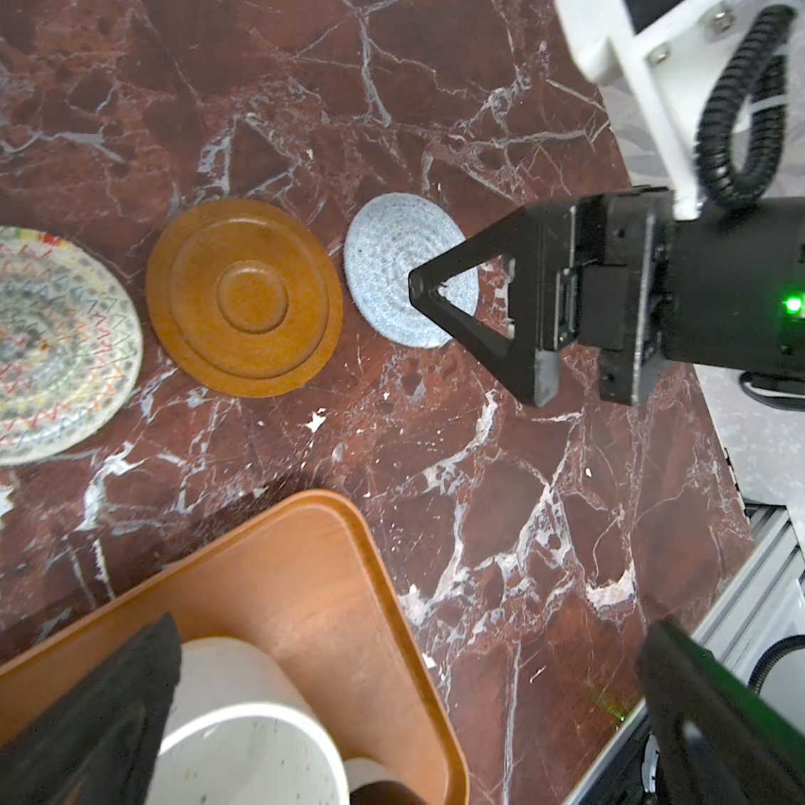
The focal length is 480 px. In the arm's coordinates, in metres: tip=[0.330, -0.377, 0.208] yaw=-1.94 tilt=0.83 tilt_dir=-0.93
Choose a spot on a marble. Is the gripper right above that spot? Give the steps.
Marble: pixel (70, 95)
Where the gripper would land: (223, 547)
Error right in the image: about -0.091 m
Error up in the image: about 0.220 m
Image right, in the arm's axes = (cos(yaw), sin(yaw)) = (cos(-1.94), sin(-1.94)) = (-0.361, -0.933)
Image up, in the arm's axes = (-sin(yaw), cos(yaw)) = (0.933, -0.361)
Move = error right * image right + error up * image up = -0.091 * (-0.361, -0.933) + 0.220 * (0.933, -0.361) = (0.238, 0.005) m
Goal = tip + move = (0.330, -0.377) + (0.238, 0.005) = (0.568, -0.372) m
Length of the move = sqrt(0.238^2 + 0.005^2) = 0.238 m
Lined up (within 0.02 m)? 0.238 >= 0.02, so no
